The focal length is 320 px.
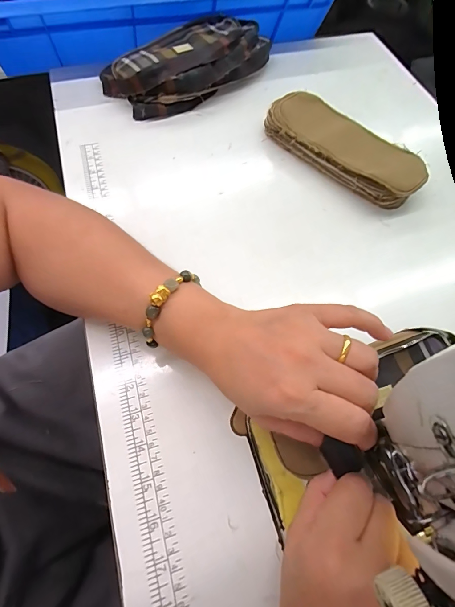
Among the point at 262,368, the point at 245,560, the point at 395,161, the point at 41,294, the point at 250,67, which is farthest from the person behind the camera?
the point at 250,67

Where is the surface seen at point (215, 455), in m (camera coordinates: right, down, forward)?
(-0.010, 0.120, 0.249)

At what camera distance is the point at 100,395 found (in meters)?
0.263

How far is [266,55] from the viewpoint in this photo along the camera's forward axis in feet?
1.494

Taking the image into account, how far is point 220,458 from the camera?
0.815ft

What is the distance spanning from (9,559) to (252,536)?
23.2 centimetres

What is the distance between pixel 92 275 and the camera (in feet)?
0.797

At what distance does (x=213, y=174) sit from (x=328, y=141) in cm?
14.2

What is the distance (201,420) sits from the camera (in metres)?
0.260

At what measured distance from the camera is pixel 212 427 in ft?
0.845

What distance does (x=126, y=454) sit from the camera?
0.246 metres

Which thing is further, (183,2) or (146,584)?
(183,2)

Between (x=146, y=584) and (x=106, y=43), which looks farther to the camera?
(x=106, y=43)

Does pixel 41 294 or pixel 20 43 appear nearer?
pixel 41 294

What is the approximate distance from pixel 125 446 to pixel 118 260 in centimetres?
14.7

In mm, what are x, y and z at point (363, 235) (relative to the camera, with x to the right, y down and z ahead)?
(155, -78, 358)

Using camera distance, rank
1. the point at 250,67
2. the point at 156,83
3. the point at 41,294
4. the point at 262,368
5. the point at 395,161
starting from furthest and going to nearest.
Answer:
the point at 250,67 → the point at 156,83 → the point at 395,161 → the point at 41,294 → the point at 262,368

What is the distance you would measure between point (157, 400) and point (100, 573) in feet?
0.805

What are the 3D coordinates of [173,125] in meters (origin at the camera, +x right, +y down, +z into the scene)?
(-0.071, -0.235, 0.415)

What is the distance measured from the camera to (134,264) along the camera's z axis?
0.836ft

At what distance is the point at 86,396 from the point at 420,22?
215.4cm

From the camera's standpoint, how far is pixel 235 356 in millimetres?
210

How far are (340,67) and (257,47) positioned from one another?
13.8cm
